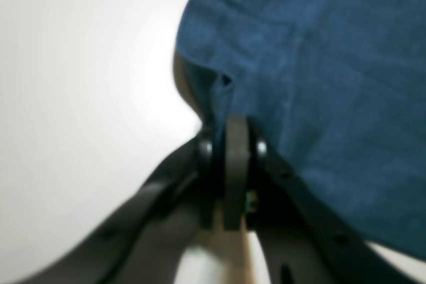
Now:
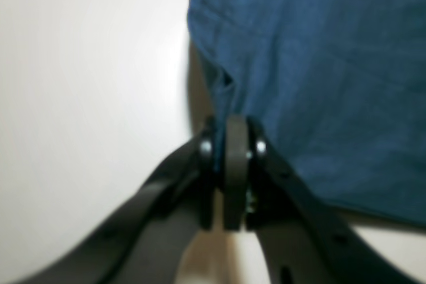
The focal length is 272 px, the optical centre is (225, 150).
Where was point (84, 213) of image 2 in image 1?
out of view
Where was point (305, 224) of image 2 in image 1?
on the gripper
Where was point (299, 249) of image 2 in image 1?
on the gripper
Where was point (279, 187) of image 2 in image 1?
on the gripper
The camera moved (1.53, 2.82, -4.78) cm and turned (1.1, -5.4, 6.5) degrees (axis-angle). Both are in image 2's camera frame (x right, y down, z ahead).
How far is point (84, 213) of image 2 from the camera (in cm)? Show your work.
In image 1: out of view, so can't triangulate
Estimated depth ≈ 14.2 cm
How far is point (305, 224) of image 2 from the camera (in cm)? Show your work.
In image 1: it moves with the camera, so can't triangulate
Estimated depth ≈ 6.7 cm
